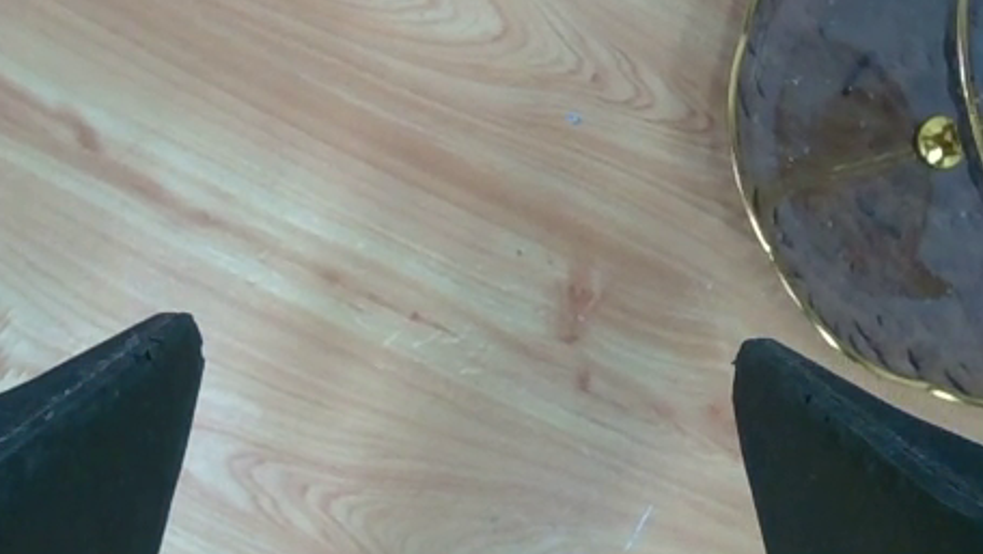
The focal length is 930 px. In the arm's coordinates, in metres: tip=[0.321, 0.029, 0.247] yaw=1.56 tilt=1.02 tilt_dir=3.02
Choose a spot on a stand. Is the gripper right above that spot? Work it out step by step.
Stand: pixel (919, 248)
Going straight down, the gripper lands at: (369, 356)
Offset right in the image ≈ 0.246 m
Offset up in the image ≈ 0.053 m
Image right, in the arm's axes = (cos(yaw), sin(yaw)) = (cos(1.56), sin(1.56)) = (0.011, 1.000)
Image up, in the arm's axes = (-sin(yaw), cos(yaw)) = (-1.000, 0.011)
Move = offset right × image right + offset up × image up = 0.246 × (0.011, 1.000) + 0.053 × (-1.000, 0.011) = (-0.050, 0.247) m
Target = tip + move = (0.321, 0.029) + (-0.050, 0.247) = (0.271, 0.276) m
Distance to move = √((-0.050)² + 0.247²) = 0.252 m
Lined up (within 0.02 m)? 0.252 ≥ 0.02, so no
